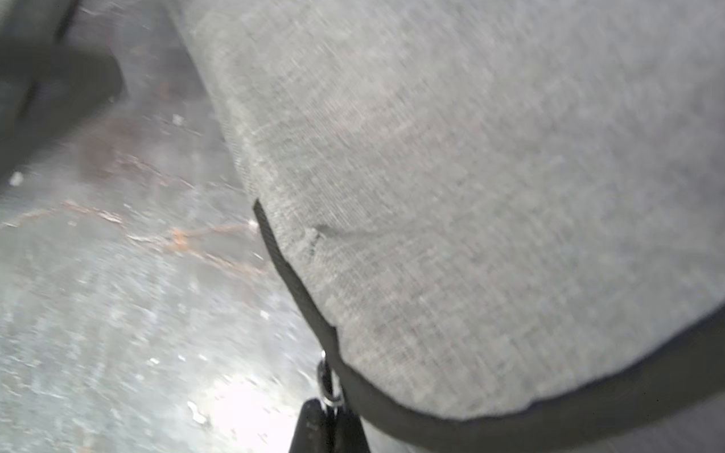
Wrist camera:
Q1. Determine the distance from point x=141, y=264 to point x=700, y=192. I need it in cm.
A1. around 19.1cm

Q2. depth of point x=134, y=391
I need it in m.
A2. around 0.154m

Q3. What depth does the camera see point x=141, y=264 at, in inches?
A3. around 6.6in

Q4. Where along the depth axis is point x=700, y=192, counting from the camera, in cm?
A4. around 8.3cm

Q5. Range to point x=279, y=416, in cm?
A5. around 13.8cm

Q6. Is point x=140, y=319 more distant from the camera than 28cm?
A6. no

